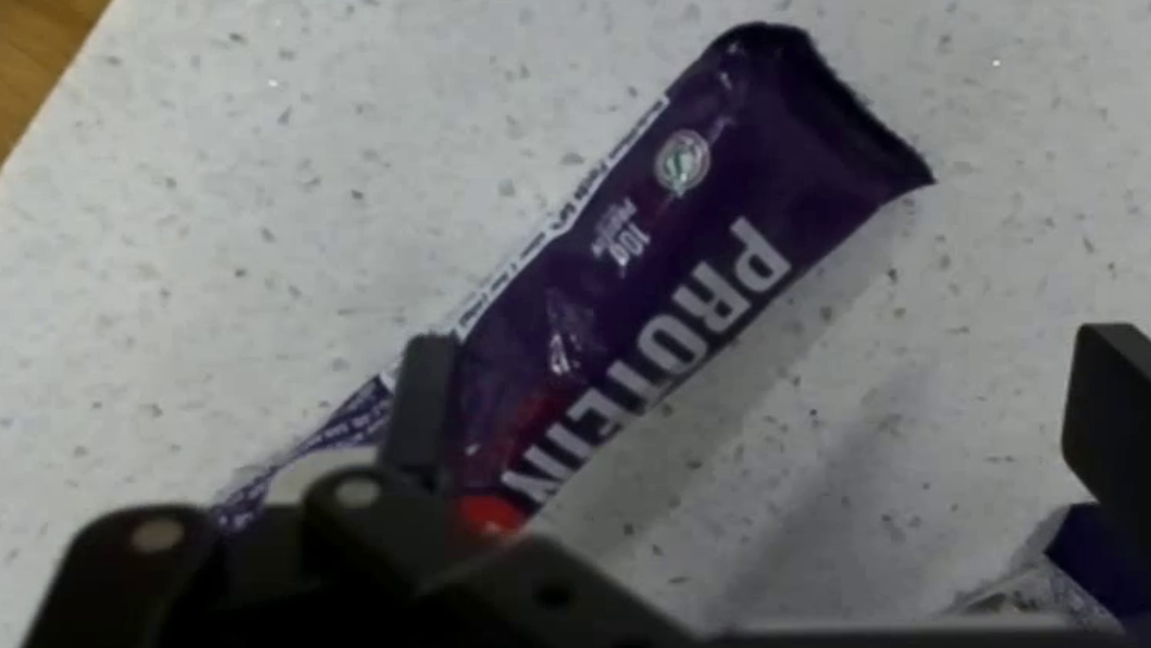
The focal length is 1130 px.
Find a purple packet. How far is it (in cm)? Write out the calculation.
Position in the image: (753, 169)
Edges: (573, 194), (709, 357)
Size in the image = sqrt((709 - 573)^2 + (357 - 194)^2) = 212 px
Real size ≈ 3.4 cm
Depth = focal length * real size / size in the image = 1130 * 3.4 / 212 = 18.1 cm
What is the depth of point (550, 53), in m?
0.186
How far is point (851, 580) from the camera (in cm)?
22.7
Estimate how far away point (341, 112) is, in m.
0.187
